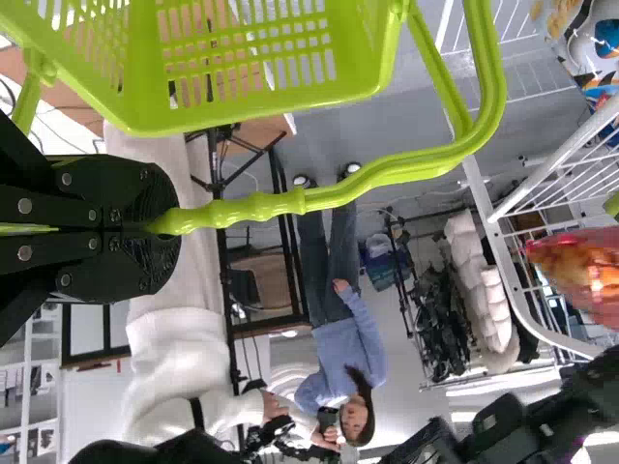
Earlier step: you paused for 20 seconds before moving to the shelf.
1. Verify: pixel [340, 304] has smaller depth from the camera than pixel [147, 127].
nope
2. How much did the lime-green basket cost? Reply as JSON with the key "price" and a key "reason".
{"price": null, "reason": "The photo doesn't show what the basket cost, so I can't tell."}
3. Which has the larger depth value, the slatted lime-green basket at [253, 100] or pixel [371, 343]?
pixel [371, 343]
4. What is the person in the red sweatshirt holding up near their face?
The sweatshirt is blue, not red; they're holding a dark device.
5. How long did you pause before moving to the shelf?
20 seconds
6. Which is farther out, pixel [167, 122] or pixel [327, 299]?
pixel [327, 299]
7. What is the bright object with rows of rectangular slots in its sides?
A plastic basket
